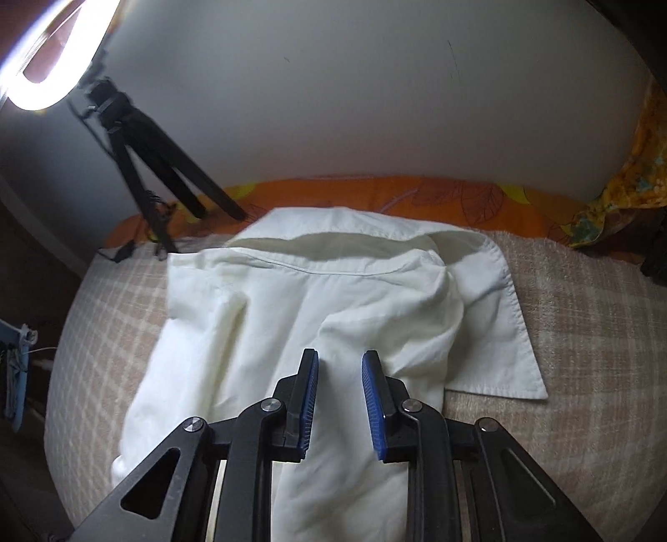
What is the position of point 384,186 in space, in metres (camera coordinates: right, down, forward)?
(0.043, -0.095, 0.227)

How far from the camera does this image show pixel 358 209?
0.721ft

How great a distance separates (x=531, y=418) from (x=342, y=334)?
115 mm

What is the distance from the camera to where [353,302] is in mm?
143

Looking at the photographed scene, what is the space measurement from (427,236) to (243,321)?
127 mm

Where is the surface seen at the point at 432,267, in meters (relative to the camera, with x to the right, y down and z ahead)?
(0.050, -0.011, 0.132)

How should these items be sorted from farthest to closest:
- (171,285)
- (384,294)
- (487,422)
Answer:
(171,285)
(384,294)
(487,422)

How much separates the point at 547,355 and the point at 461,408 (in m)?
0.064

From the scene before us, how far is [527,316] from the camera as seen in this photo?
0.414 ft

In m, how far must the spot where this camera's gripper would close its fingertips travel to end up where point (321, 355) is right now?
0.010

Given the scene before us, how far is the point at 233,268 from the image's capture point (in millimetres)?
173

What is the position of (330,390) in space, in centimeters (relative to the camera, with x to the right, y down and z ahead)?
(-0.4, 5.1, 12.1)

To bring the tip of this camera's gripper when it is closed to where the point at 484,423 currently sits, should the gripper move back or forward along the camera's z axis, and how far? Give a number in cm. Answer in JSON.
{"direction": "back", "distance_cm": 6.2}

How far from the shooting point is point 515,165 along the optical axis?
0.167 m

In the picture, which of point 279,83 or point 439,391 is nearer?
point 439,391

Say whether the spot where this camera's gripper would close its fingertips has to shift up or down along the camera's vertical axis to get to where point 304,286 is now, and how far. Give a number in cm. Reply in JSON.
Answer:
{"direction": "up", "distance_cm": 3.7}

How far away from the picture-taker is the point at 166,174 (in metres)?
0.177

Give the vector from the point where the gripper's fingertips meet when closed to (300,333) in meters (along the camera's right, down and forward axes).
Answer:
(-0.023, -0.010, 0.017)

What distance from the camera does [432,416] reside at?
2.87 inches

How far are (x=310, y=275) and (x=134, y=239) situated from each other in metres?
0.360

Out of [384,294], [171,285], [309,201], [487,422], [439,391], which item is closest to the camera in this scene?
[487,422]

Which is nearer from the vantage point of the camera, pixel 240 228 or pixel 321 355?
pixel 321 355

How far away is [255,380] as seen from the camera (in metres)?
0.139

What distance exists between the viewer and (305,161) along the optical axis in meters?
0.240

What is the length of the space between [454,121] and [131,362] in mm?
366

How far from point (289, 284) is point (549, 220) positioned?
21.8 cm

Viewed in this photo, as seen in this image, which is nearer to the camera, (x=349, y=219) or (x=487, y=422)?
(x=487, y=422)
